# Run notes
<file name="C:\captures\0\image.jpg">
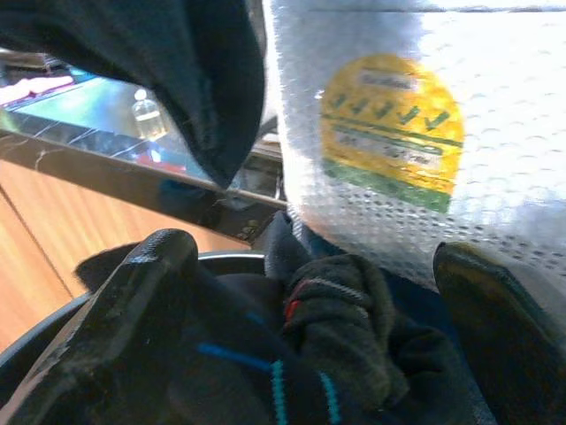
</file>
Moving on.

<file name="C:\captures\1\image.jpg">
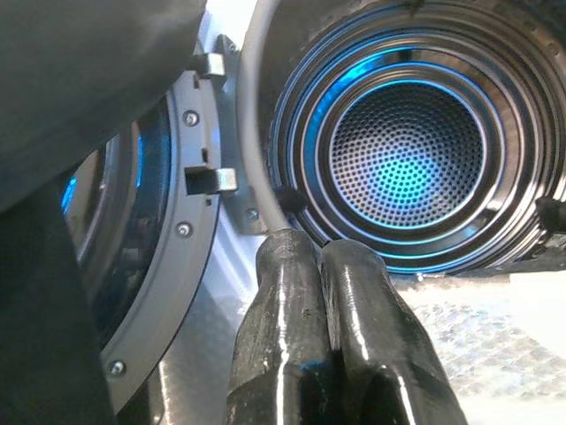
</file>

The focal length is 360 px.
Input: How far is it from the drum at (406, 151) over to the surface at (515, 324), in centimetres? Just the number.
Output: 61.5
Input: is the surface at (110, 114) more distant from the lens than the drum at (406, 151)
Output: no
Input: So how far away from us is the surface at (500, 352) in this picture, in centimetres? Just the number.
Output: 21.0
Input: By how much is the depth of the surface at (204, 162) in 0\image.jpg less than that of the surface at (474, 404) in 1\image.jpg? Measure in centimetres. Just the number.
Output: 5.1
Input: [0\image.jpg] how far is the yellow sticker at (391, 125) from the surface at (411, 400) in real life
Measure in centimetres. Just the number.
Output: 12.7
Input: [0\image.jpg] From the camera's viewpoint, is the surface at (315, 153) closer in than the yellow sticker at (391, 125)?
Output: no
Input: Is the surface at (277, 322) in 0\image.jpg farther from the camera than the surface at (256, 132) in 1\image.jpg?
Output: no
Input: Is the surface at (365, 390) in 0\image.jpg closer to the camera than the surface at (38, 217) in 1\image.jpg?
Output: yes
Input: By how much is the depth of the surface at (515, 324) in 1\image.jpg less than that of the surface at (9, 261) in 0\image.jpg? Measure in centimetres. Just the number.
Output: 72.4
